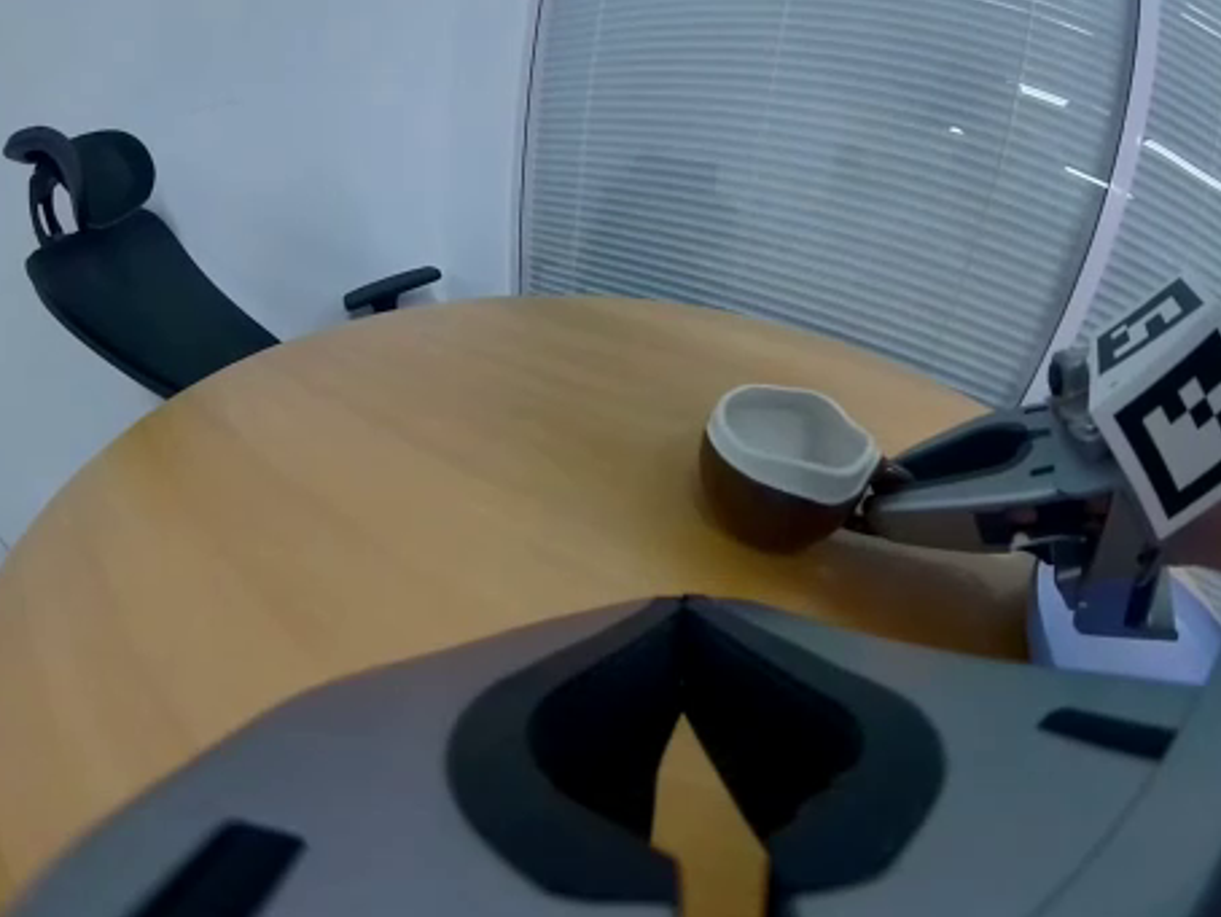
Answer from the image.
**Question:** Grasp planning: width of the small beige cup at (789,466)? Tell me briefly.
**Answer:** Around 8.2 centimeters, I'd say.

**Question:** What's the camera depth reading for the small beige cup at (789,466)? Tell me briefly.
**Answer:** 19.0 centimeters, roughly.

